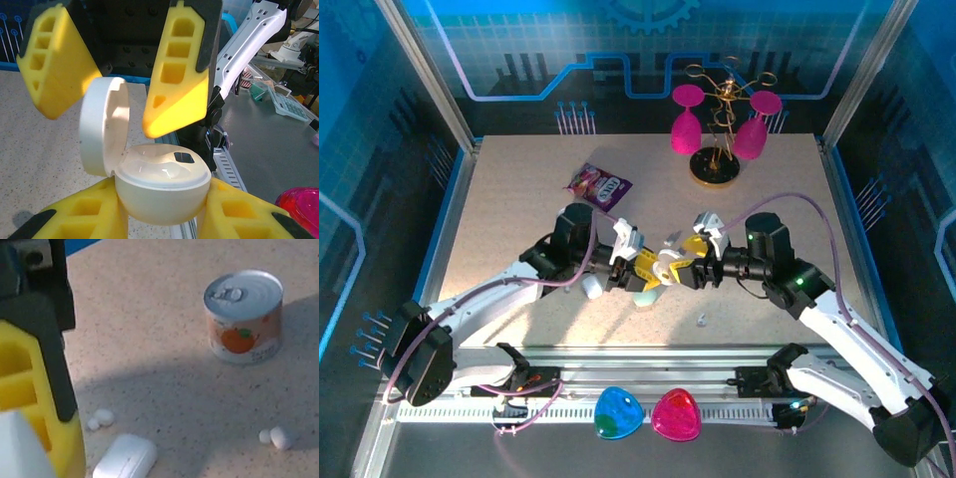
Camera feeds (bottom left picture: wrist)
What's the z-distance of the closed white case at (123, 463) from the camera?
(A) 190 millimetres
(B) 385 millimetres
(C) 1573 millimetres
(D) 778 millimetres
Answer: B
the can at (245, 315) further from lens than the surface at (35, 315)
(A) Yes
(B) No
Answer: A
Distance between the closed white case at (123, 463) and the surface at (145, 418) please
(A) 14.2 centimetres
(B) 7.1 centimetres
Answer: B
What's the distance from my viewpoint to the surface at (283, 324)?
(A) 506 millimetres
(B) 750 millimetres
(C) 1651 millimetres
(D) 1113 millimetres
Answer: A
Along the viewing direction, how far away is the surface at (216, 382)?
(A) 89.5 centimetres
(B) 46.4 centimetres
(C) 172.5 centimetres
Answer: B
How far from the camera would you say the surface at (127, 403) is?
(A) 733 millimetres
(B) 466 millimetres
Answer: B
